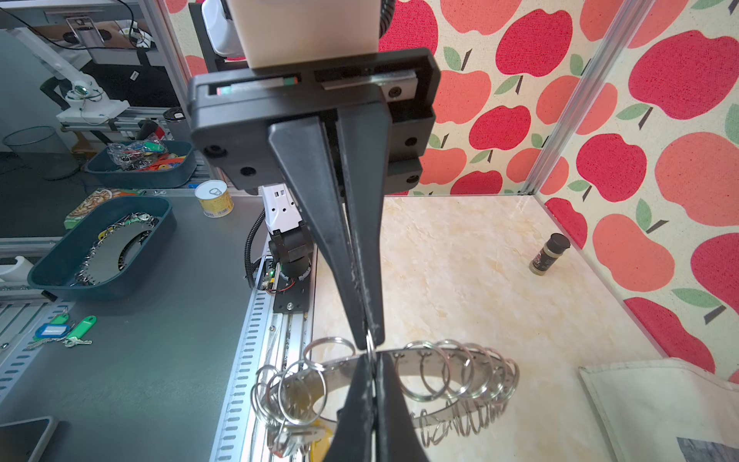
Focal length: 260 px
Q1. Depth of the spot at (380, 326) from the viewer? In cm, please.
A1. The depth is 9.0 centimetres.

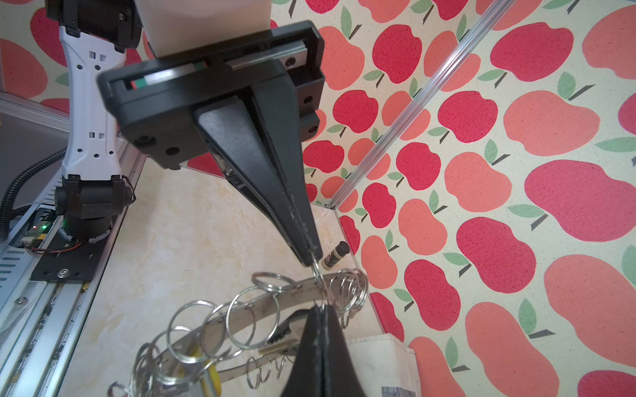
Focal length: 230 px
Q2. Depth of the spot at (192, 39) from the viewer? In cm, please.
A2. The depth is 10.3 centimetres.

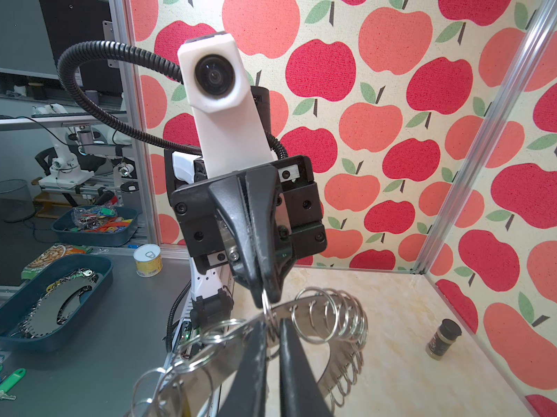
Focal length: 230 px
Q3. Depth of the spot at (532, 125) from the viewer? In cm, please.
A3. The depth is 62.0 centimetres.

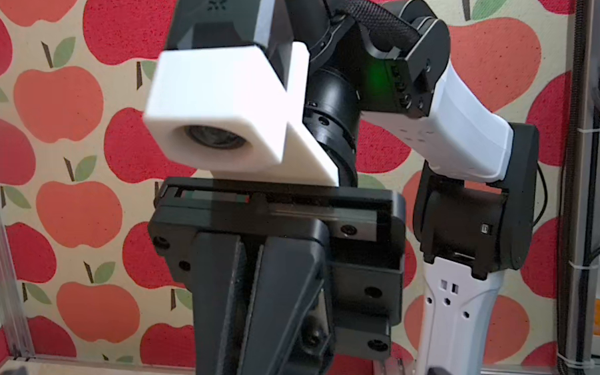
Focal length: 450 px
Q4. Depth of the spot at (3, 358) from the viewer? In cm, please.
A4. The depth is 89.6 centimetres.

